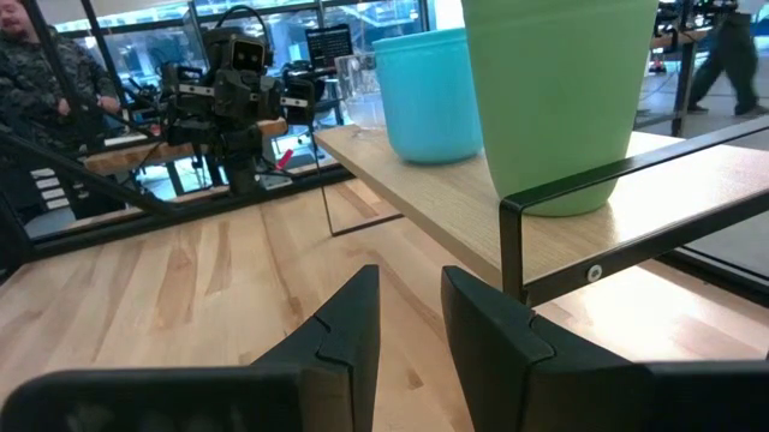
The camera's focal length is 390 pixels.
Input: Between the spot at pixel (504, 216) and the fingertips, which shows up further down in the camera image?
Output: The fingertips.
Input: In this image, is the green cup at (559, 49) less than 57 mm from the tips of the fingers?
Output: No.
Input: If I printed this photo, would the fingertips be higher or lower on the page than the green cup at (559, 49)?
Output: Lower.
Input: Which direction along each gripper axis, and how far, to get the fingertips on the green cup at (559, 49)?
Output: Right: 58 mm, up: 63 mm and forward: 68 mm.
